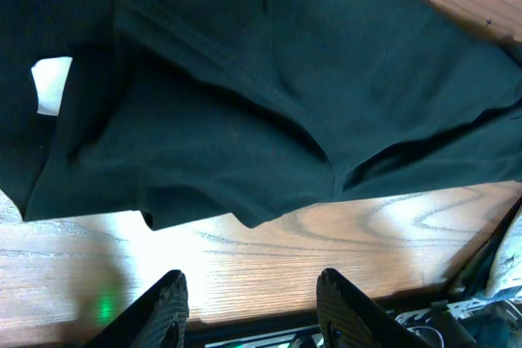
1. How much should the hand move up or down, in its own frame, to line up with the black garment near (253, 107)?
2.4 cm up
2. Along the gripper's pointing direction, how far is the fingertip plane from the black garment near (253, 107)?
12.1 cm
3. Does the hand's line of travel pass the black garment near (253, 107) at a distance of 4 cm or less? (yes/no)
yes
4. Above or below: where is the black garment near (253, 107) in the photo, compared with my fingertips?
above
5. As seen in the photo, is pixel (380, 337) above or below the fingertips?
below
